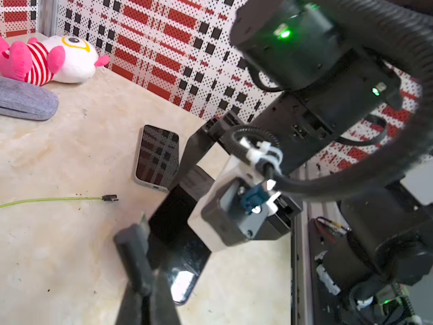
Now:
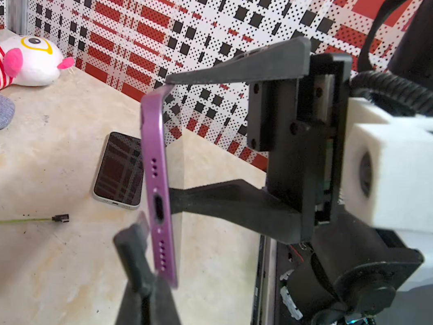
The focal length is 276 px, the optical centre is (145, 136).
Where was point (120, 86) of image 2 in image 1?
[146, 85]
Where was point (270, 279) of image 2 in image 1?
[305, 261]
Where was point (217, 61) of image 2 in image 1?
[241, 59]
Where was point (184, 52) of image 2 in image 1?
[209, 52]
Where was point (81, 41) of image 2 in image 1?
[108, 43]
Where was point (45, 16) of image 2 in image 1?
[74, 20]
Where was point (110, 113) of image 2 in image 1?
[141, 108]
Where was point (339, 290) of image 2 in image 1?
[377, 261]
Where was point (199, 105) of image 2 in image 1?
[223, 102]
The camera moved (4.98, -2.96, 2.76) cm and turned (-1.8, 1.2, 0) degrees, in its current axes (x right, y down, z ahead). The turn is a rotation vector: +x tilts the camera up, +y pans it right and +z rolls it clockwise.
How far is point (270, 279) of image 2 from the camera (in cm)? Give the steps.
Match in image 1: (305, 261)
Lens distortion: small, but non-square pixels can throw off triangulation
Depth ≈ 36.8 cm
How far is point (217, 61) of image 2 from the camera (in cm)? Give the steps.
Match in image 1: (241, 59)
Lens distortion: small, but non-square pixels can throw off triangulation
Depth ≈ 58.8 cm
